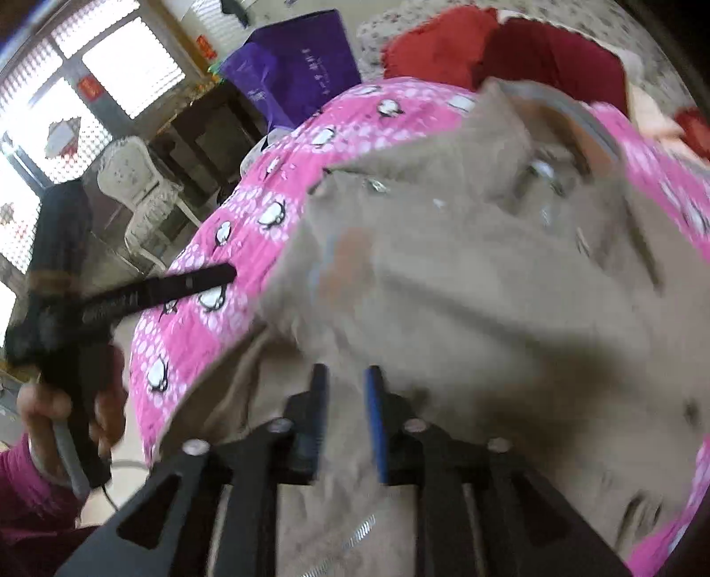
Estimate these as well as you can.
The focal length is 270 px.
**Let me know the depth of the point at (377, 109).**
Approximately 12.1 in.

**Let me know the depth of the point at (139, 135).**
Approximately 57.0 in.

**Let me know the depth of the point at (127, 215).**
Approximately 64.7 in.

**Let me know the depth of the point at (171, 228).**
Approximately 73.5 in.

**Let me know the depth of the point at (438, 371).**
Approximately 6.2 in.

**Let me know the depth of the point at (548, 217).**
Approximately 6.1 in.

